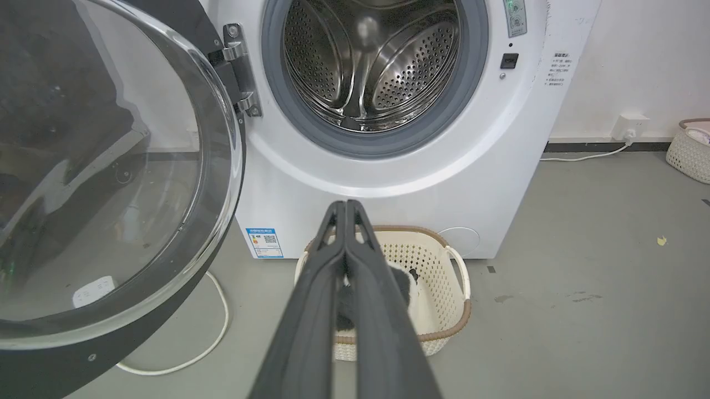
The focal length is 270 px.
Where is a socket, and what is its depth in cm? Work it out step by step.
Location: (632, 122)
Edges: (623, 140), (637, 113)
Apparent size = √((637 - 623)² + (140 - 113)²) = 30 px
Physical size ≈ 10.5 cm
Depth = focal length · physical size / apparent size = 270 · 10.5 / 30 = 94.5 cm
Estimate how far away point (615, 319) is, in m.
0.558
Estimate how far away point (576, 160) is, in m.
1.021
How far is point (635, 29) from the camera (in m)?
0.783
